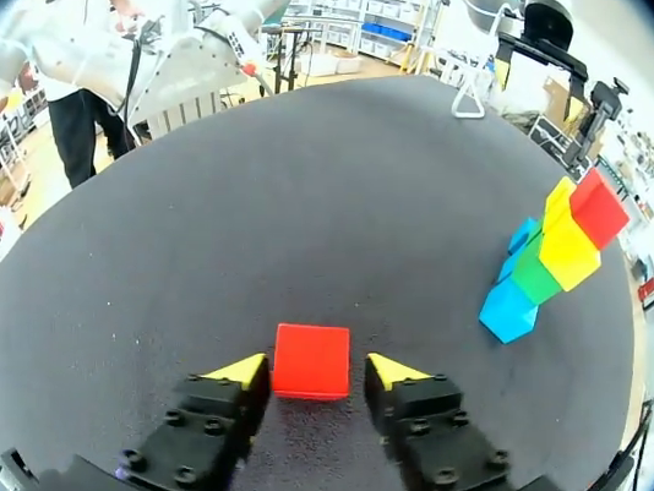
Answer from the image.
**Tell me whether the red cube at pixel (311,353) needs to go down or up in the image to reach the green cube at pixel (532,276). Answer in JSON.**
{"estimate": "up"}

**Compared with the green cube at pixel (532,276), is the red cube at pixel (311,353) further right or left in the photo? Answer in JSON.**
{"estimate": "left"}

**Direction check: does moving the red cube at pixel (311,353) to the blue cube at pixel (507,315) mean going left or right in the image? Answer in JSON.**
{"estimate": "right"}

